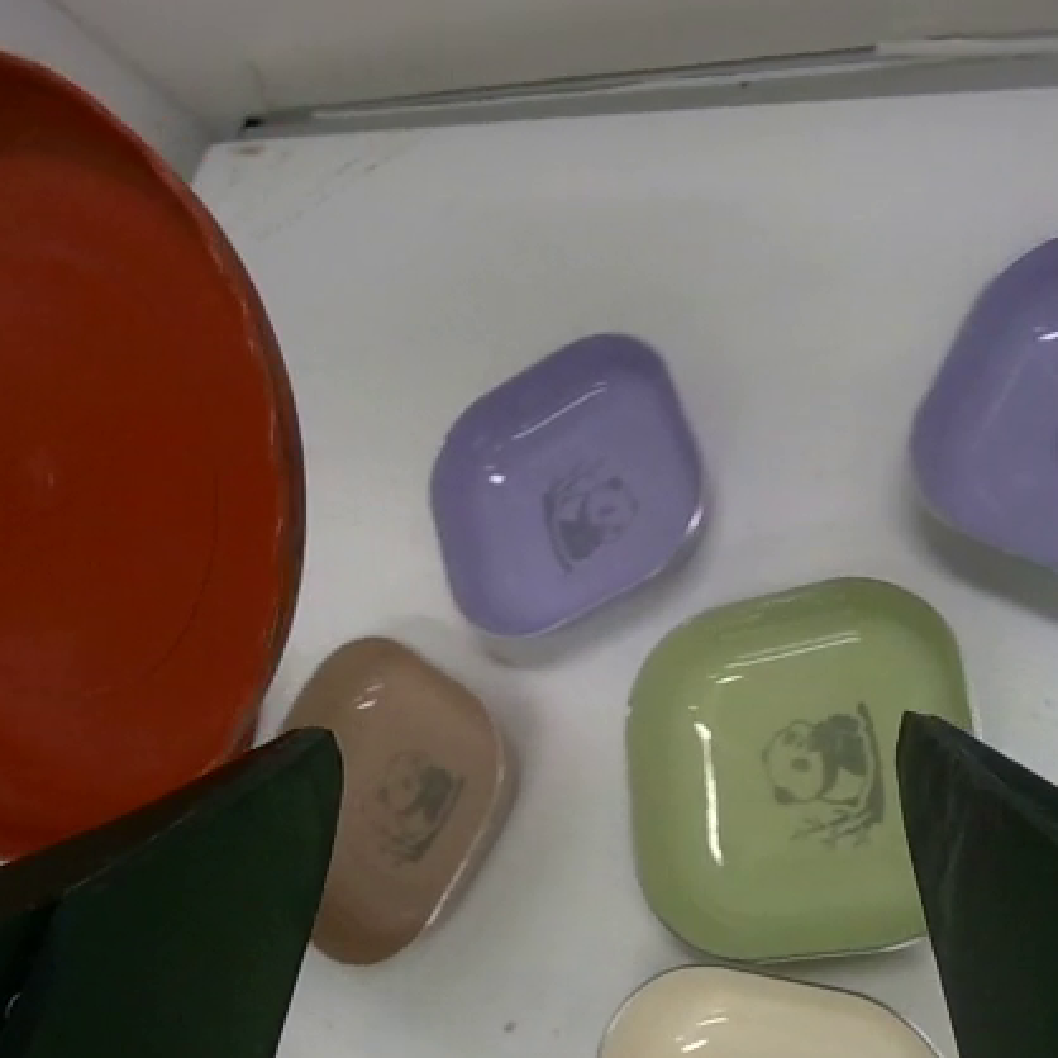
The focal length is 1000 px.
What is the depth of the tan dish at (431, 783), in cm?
49.1
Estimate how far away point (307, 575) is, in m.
0.590
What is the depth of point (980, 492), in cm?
40.9
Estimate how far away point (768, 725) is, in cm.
43.1
